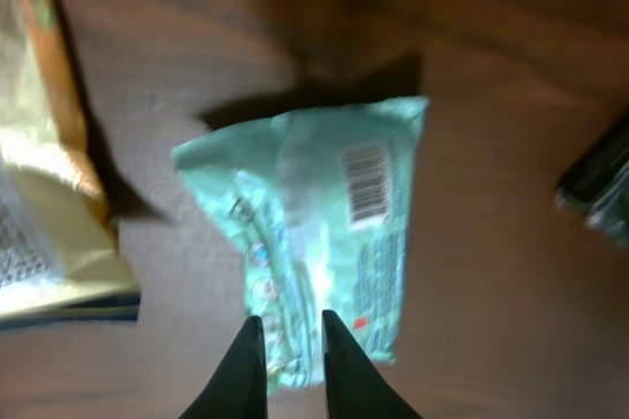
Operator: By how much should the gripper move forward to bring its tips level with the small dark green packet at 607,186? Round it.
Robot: Around 5 cm to go.
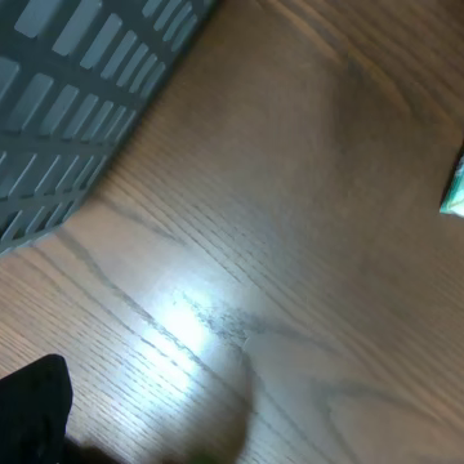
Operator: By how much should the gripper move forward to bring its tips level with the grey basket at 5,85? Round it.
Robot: Around 9 cm to go.
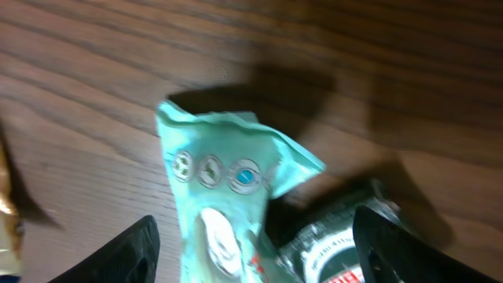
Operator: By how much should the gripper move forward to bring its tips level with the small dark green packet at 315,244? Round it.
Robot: Around 2 cm to go.
